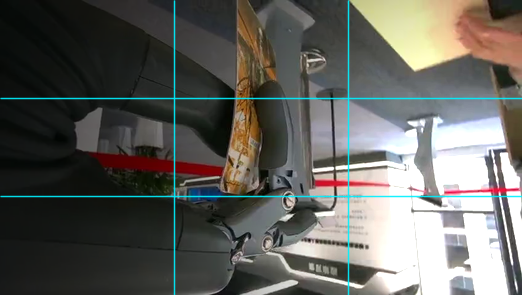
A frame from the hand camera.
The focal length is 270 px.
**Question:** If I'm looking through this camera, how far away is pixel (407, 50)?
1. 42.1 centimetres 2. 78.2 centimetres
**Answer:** 1. 42.1 centimetres

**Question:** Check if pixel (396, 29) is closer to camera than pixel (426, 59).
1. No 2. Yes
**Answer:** 2. Yes

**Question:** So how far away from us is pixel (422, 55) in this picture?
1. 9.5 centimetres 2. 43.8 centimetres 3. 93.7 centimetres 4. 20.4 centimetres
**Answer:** 2. 43.8 centimetres

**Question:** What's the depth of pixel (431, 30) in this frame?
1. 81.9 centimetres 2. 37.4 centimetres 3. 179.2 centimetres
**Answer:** 2. 37.4 centimetres

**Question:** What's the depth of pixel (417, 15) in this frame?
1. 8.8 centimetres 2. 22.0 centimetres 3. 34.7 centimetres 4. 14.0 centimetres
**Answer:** 3. 34.7 centimetres

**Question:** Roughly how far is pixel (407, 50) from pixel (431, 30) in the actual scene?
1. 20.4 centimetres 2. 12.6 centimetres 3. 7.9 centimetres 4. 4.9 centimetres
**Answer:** 4. 4.9 centimetres

